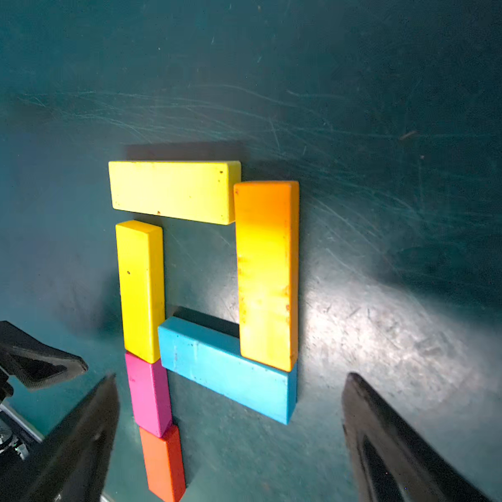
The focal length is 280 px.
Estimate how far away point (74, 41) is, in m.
0.191
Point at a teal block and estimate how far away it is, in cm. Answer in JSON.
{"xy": [200, 352], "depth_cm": 17.1}
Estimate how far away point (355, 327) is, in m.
0.133
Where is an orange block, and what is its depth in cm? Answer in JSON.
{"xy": [161, 448], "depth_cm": 21.7}
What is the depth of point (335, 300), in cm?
13.5
